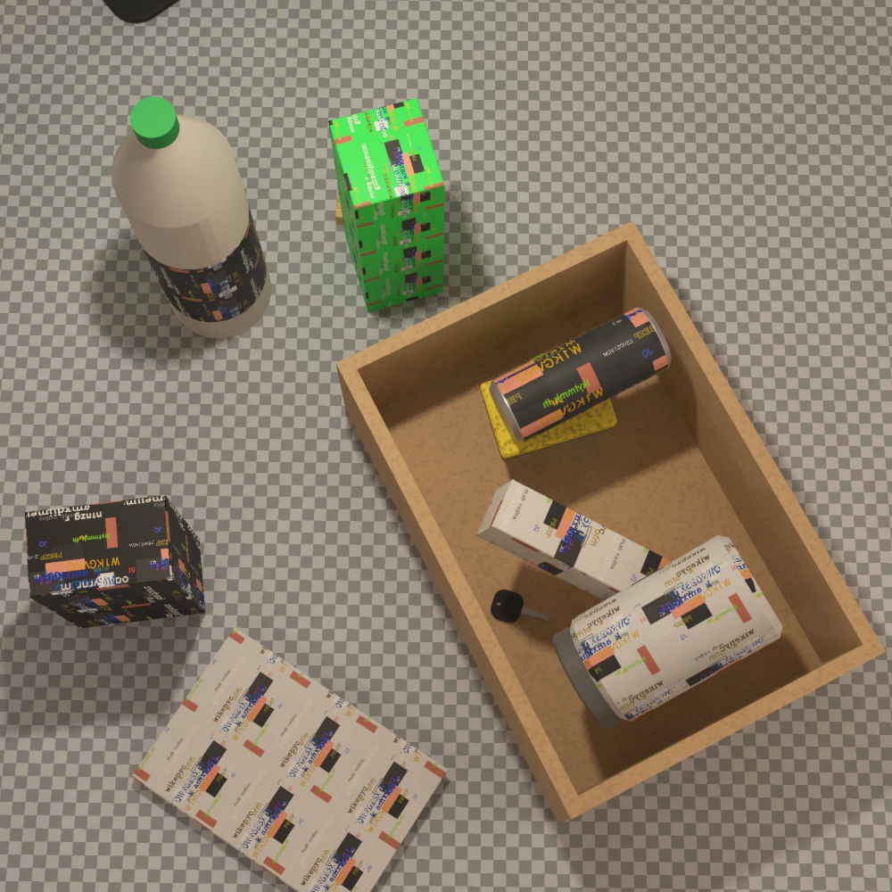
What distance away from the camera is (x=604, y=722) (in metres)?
1.04

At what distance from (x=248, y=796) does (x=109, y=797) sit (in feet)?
0.37

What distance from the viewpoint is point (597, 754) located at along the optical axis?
3.780 feet

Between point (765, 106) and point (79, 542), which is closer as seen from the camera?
point (79, 542)

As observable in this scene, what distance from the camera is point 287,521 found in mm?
1203

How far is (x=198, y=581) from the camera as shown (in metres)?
1.16

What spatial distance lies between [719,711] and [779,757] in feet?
0.19

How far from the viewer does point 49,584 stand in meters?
1.03

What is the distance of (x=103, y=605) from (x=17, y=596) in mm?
131

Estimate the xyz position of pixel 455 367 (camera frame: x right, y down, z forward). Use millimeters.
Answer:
(8, -67, 1231)

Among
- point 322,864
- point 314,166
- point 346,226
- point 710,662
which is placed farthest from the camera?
point 314,166

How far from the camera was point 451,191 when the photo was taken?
128.2 centimetres

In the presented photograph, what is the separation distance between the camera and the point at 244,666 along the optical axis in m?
1.16

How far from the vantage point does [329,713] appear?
45.21 inches

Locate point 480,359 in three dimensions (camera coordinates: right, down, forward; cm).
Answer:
(2.9, -7.3, 123.8)

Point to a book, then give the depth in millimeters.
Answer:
[289, 772], 1136 millimeters

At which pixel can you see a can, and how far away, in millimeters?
(581, 374), 1091 millimeters

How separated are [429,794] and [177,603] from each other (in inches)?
9.66

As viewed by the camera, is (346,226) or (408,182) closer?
(408,182)
